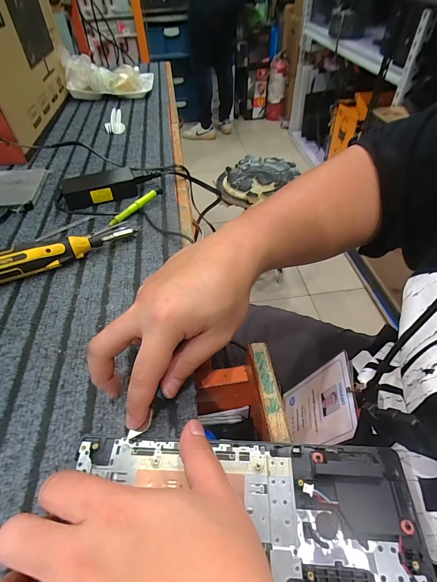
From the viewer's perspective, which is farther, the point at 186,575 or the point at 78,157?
the point at 78,157

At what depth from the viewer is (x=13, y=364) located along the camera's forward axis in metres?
0.295

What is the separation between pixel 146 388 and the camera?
0.225m

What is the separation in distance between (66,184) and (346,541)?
533 mm

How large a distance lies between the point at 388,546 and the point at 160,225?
15.87 inches

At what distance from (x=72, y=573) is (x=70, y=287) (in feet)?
0.917

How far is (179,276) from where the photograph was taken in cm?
24.3

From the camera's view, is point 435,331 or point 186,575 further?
point 435,331

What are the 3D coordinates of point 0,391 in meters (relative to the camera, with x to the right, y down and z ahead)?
(-0.198, 0.092, 0.277)

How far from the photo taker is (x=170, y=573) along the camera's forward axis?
0.135 metres

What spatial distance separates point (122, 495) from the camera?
16.9cm

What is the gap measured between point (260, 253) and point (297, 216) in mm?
61

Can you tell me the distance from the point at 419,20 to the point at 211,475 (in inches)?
61.95

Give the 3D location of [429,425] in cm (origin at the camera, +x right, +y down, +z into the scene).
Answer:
(13.9, 8.8, 20.0)

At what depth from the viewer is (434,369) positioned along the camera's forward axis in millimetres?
218

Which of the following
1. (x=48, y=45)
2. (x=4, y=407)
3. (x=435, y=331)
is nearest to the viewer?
(x=435, y=331)

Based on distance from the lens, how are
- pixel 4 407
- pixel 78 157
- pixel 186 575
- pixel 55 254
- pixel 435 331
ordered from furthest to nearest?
pixel 78 157, pixel 55 254, pixel 4 407, pixel 435 331, pixel 186 575

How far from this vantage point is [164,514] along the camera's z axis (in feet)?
0.512

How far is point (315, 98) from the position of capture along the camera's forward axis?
1993 millimetres

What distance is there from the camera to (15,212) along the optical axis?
470 millimetres

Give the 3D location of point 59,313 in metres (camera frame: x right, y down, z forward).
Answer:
(-0.176, 0.025, 0.336)

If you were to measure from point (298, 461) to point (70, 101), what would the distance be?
99.7cm
